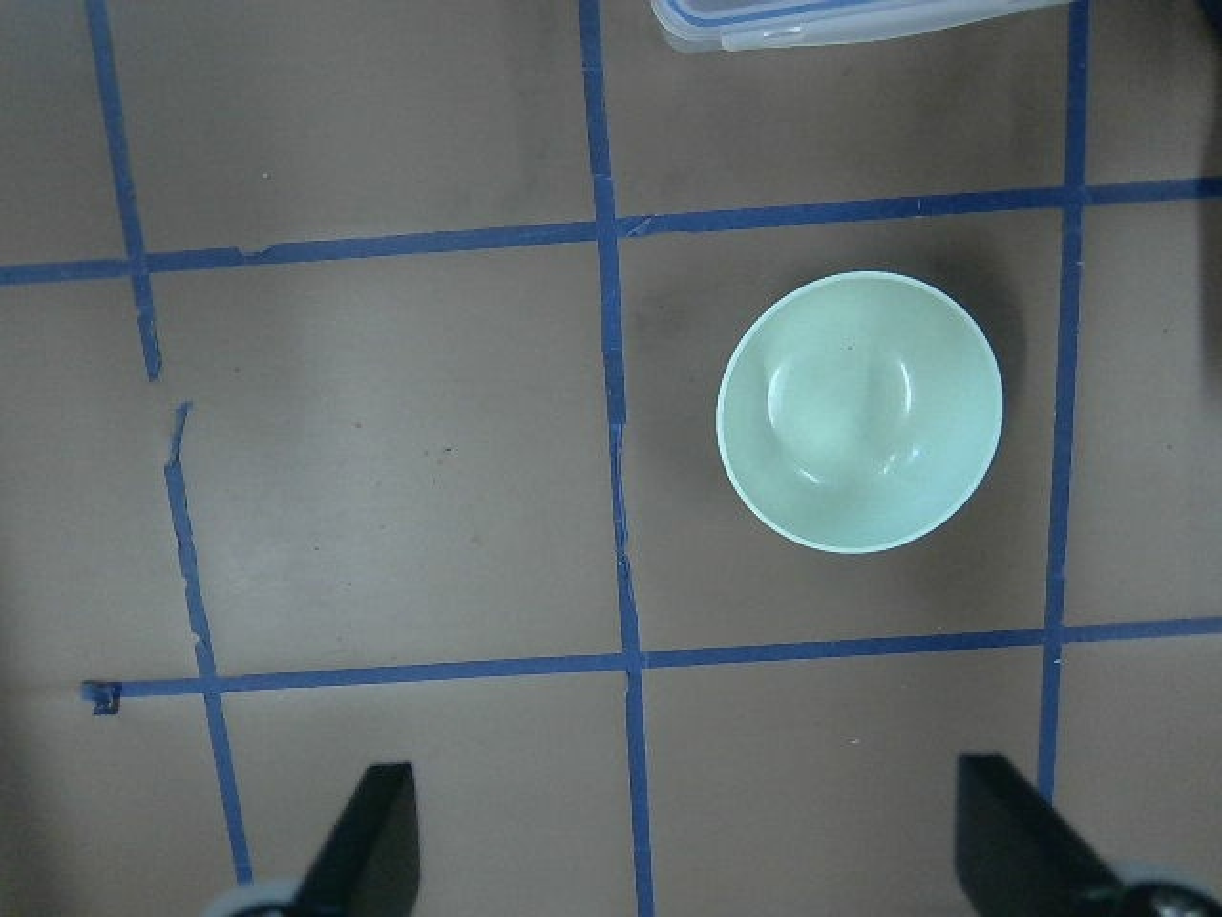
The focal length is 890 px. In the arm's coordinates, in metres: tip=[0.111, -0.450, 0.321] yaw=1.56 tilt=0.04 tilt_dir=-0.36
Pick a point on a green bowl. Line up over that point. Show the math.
Green bowl: pixel (860, 402)
Spot straight below the gripper: (647, 472)
Error right in the picture ≈ 0.113 m
Error up in the picture ≈ 0.037 m
Picture right, in the arm's axes = (cos(yaw), sin(yaw)) = (cos(1.56), sin(1.56)) = (0.011, 1.000)
Picture up, in the arm's axes = (-sin(yaw), cos(yaw)) = (-1.000, 0.011)
Move = error right × picture right + error up × picture up = 0.113 × (0.011, 1.000) + 0.037 × (-1.000, 0.011) = (-0.036, 0.113) m
New position = tip + move = (0.111, -0.450) + (-0.036, 0.113) = (0.075, -0.337) m
Length of the move = √((-0.036)² + 0.113²) = 0.119 m
Already lined up (within 0.02 m)? 0.119 ≥ 0.02, so no
